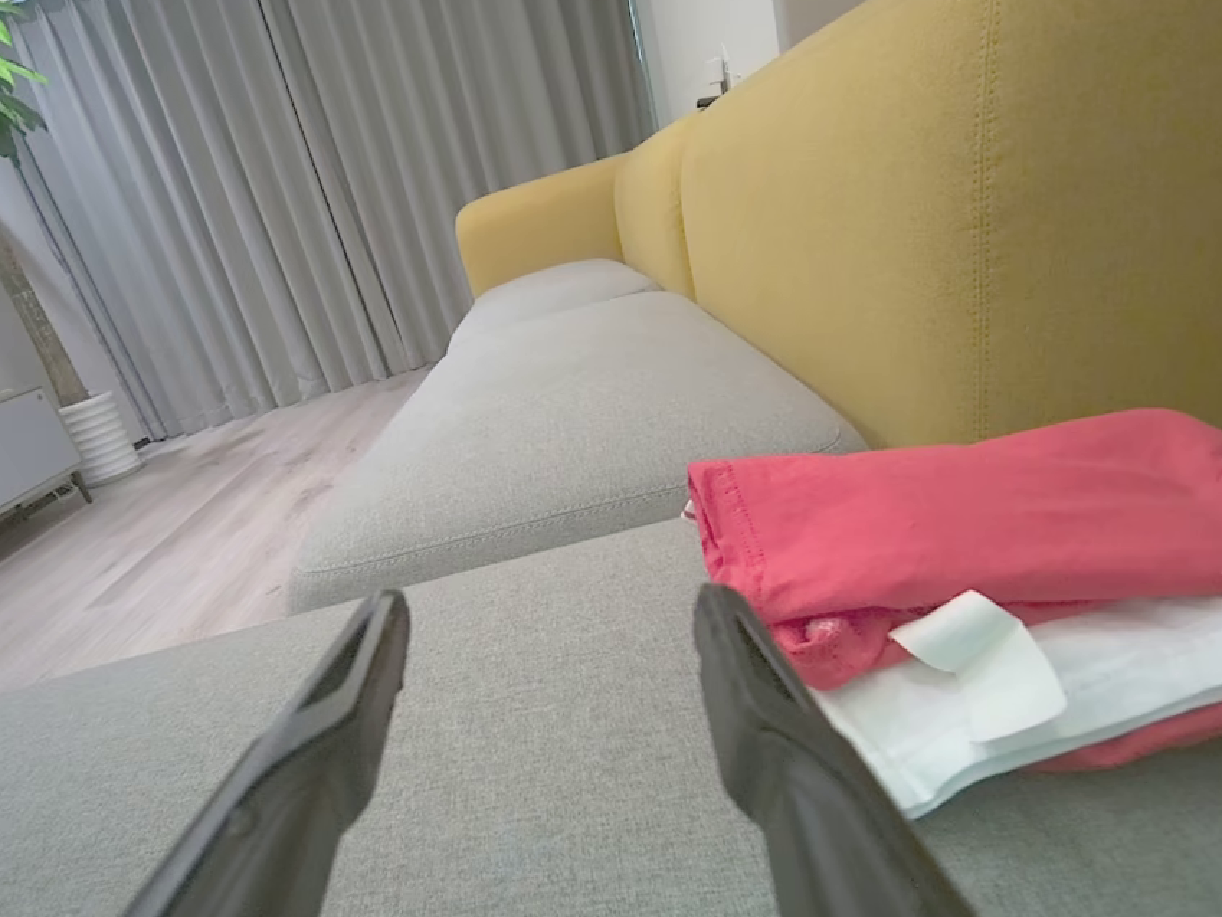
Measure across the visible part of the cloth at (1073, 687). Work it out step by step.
Actual size ≈ 3.6 cm
Edges: (1052, 622), (1092, 742)
Size in pixels = √((1092 - 1052)² + (742 - 622)²) = 126 px
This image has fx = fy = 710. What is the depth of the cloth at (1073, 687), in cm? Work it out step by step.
Depth = focal length × actual size / size in pixels = 710 × 3.6 / 126 = 20.3 cm
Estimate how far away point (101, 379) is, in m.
3.576
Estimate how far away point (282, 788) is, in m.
0.074
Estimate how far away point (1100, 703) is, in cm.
19.0
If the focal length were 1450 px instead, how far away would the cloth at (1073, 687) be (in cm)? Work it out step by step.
Depth = focal length × actual size / size in pixels = 1450 × 3.6 / 126 = 41.4 cm
